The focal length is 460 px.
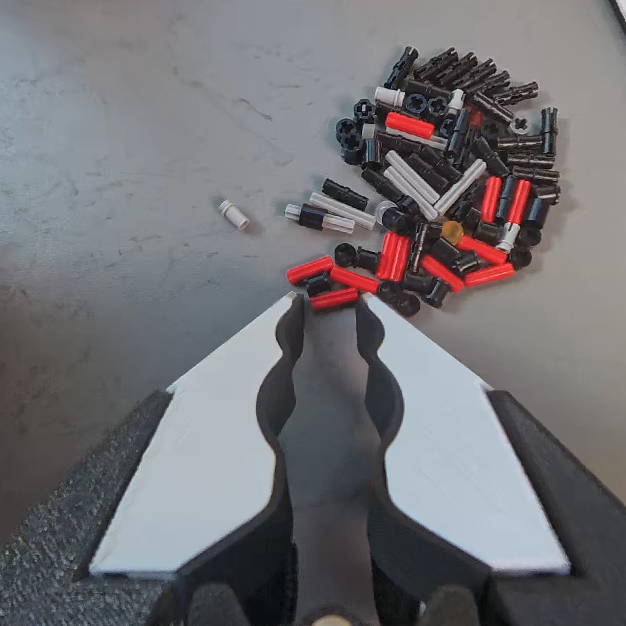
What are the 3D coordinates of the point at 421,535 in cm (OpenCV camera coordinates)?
(1.6, 3.3, 6.5)

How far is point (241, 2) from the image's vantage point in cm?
17.9

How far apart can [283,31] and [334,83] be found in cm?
2.7

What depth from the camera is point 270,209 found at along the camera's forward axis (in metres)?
0.164

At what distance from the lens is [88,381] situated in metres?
0.157

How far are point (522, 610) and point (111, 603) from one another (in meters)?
0.052

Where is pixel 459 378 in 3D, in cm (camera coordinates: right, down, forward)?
(3.2, 1.5, 9.6)

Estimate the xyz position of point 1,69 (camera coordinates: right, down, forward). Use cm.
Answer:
(-11.1, -8.6, 17.9)

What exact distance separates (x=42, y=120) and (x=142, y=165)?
0.131ft

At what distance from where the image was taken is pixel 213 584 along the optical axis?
5.8 cm

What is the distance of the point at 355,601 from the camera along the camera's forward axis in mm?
138

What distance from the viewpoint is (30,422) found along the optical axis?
0.155 m

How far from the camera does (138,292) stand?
161mm

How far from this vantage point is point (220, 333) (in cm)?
15.7

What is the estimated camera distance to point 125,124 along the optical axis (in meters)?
0.173
